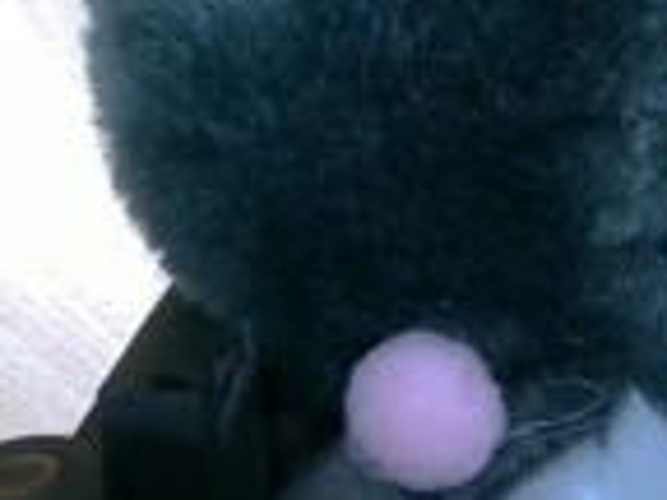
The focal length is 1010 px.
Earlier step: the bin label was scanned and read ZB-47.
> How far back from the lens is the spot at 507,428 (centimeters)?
~6.3 centimeters
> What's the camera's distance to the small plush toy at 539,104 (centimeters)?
~5.7 centimeters
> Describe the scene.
A dark, furry object fills most of the blurry close-up, with a round pink ball near the bottom. A black hard-looking part sits at the lower left, and the background at the left is bright and pale.
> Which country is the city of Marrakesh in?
Marrakesh is in Morocco.
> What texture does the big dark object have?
It has a soft, furry texture like plush.
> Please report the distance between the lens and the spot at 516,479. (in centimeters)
~6.2 centimeters
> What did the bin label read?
The bin label read ZB-47.
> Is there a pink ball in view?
Yes, a pink one.
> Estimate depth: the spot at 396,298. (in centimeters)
~6.4 centimeters
